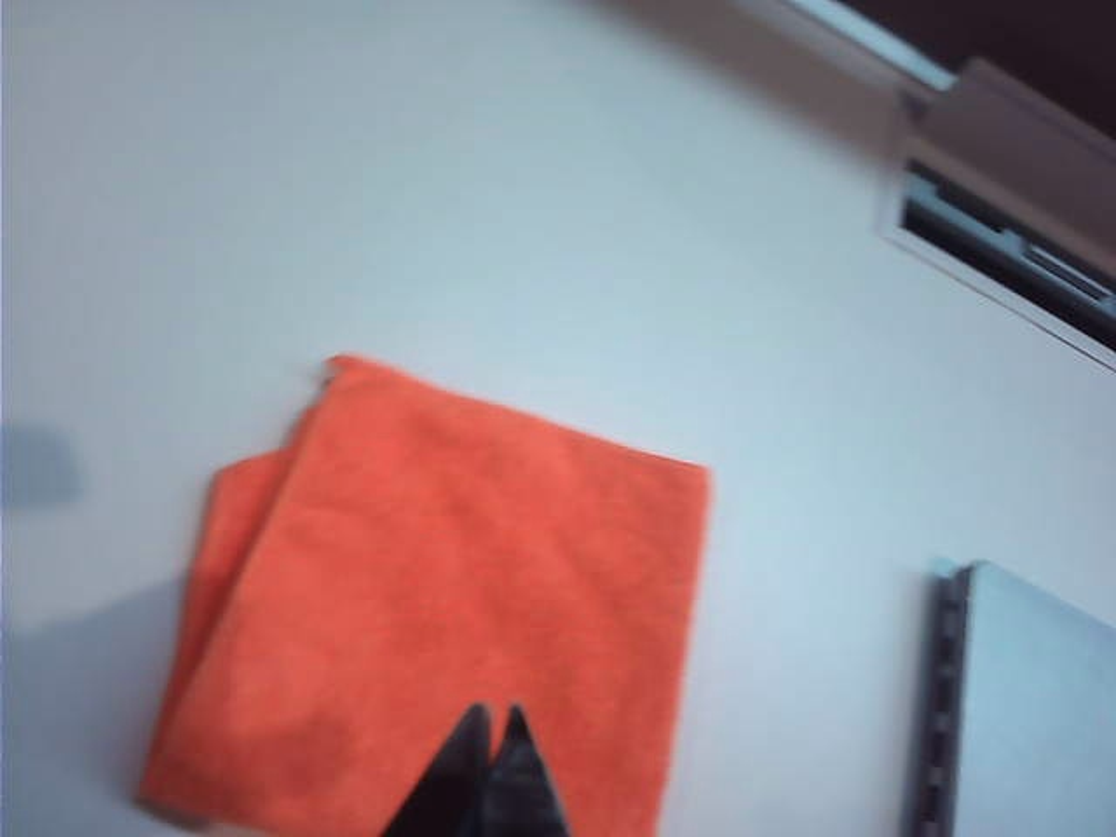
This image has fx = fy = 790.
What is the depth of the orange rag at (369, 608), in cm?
26.4
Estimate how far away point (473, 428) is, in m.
0.302
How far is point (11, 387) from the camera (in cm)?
26.6
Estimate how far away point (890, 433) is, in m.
0.397
